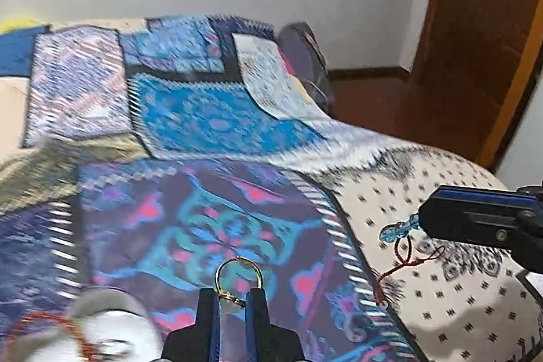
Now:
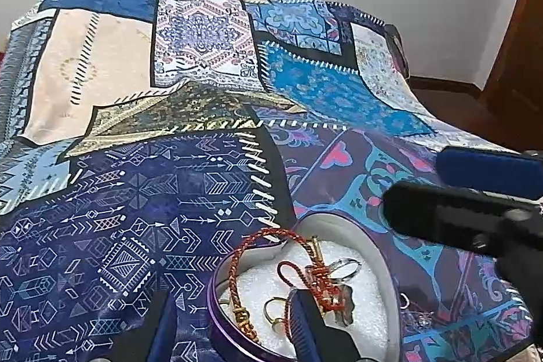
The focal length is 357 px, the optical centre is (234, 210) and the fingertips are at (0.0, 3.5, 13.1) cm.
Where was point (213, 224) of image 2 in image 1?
[21, 304]
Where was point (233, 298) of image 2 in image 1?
out of view
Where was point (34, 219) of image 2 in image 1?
out of view
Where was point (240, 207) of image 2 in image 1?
[44, 284]
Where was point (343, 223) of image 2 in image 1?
[118, 298]
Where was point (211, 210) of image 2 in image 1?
[19, 291]
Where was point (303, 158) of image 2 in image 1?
[111, 221]
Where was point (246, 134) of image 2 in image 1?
[62, 204]
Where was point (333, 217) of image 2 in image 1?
[109, 293]
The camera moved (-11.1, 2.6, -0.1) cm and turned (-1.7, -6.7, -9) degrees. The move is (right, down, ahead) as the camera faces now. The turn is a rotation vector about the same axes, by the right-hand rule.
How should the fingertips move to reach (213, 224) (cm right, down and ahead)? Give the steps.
In image 1: (21, 304)
Lens distortion: too large to triangulate
Depth by eye: about 21.7 cm
Right of the camera = (x - centre x) * depth / focal length = (213 - 234) * 21.7 / 357 = -1.3 cm
Down from the camera = (y - centre y) * depth / focal length = (224 - 210) * 21.7 / 357 = 0.9 cm
Offset = (right, down, depth) - fingertips = (-1.3, 0.9, 21.7) - (0.0, 3.5, 13.1) = (-1.3, -2.6, 8.6) cm
Between the fingers? no
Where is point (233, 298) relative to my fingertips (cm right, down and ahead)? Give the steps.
In image 1: out of view, so can't triangulate
Depth by eye: about 16.0 cm
Right of the camera = (x - centre x) * depth / focal length = (233 - 234) * 16.0 / 357 = 0.0 cm
Down from the camera = (y - centre y) * depth / focal length = (298 - 210) * 16.0 / 357 = 3.9 cm
Offset = (right, down, depth) - fingertips = (0.0, 3.9, 16.0) - (0.0, 3.5, 13.1) = (0.0, 0.4, 2.9) cm
Between the fingers? no
